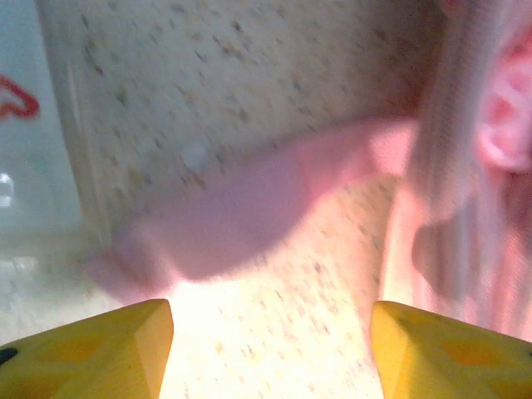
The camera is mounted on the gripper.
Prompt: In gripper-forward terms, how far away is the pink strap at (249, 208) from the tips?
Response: 3.3 cm

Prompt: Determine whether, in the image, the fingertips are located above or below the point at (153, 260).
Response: below

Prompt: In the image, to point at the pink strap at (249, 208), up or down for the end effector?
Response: up

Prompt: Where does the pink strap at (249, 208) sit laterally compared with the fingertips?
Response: 0.8 cm to the left

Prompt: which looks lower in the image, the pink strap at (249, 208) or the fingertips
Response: the fingertips

